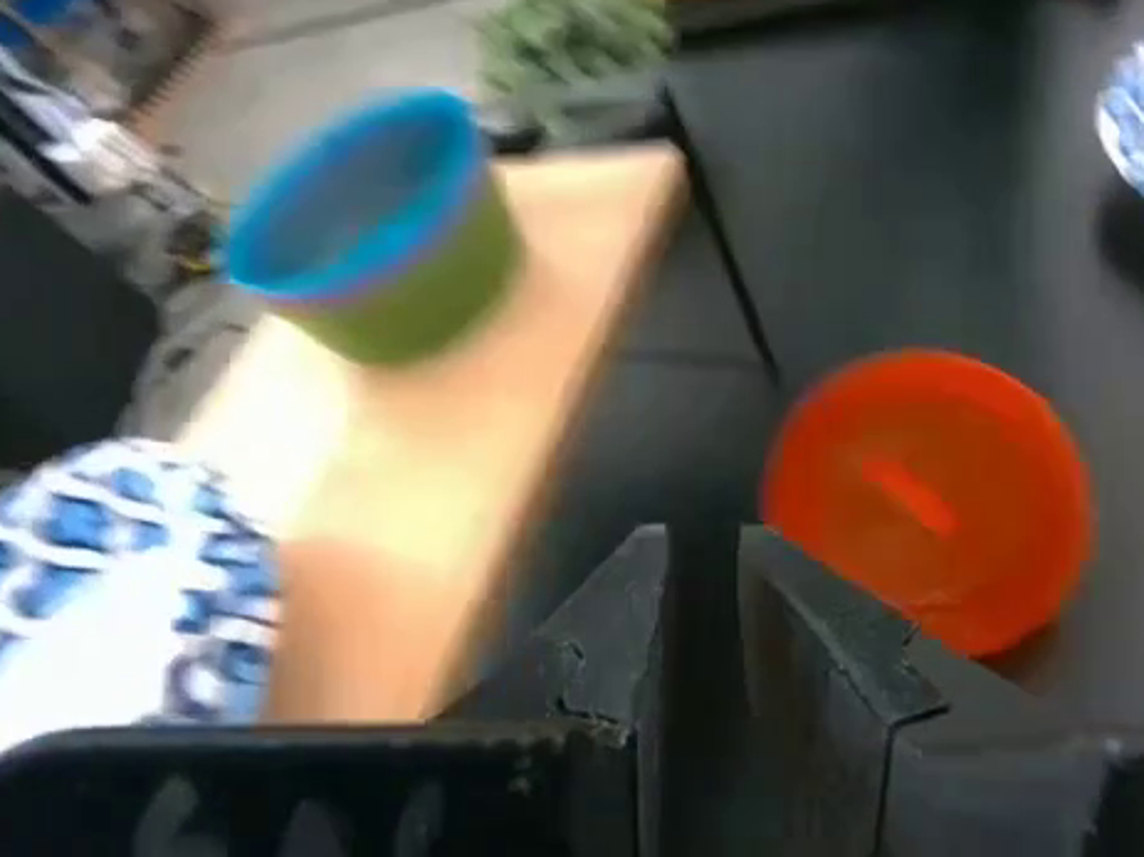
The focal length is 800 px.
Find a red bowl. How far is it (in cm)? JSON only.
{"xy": [930, 492], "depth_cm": 31.0}
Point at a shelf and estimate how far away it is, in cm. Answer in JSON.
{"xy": [475, 361], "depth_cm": 32.9}
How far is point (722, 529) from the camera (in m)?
0.414
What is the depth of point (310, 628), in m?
0.280
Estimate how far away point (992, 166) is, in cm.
49.9
